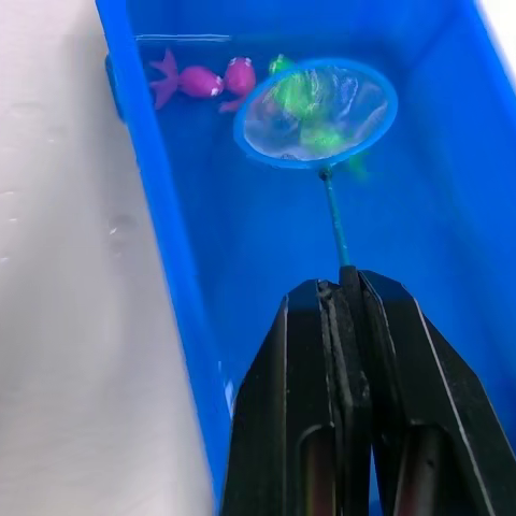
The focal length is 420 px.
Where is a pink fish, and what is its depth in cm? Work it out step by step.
Location: (240, 75)
Edges: (235, 110), (243, 58)
Size in the image = √((243 − 235)² + (110 − 58)²) = 53 px
Actual size ≈ 2.9 cm
Distance from the camera = focal length × actual size ÷ size in the image = 420 × 2.9 ÷ 53 = 23.0 cm
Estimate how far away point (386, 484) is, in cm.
6.3
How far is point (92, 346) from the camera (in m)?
0.18
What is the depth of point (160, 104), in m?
0.21
